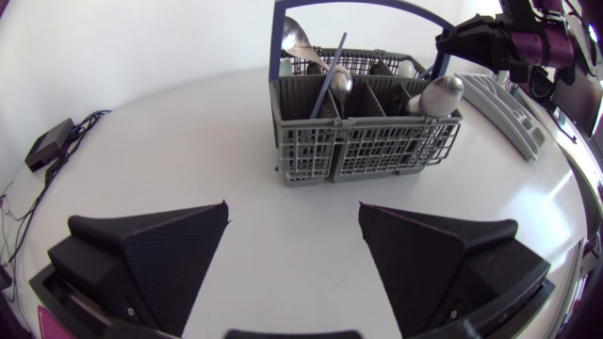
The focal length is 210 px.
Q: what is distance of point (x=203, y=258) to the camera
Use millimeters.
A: Estimated at 77 mm.
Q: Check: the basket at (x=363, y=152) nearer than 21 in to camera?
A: Yes.
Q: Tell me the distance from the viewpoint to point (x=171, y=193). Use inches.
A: 10.4 in, roughly.
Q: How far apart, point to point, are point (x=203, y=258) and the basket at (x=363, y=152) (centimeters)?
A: Best guess: 20.8 cm.
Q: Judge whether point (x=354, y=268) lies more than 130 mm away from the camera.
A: Yes.
